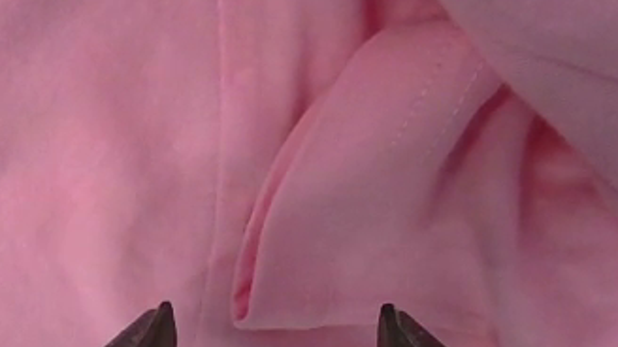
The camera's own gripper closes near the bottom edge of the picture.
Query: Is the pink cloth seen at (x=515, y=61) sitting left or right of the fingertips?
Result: Right.
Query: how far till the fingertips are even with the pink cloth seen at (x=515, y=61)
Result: 0.014m.
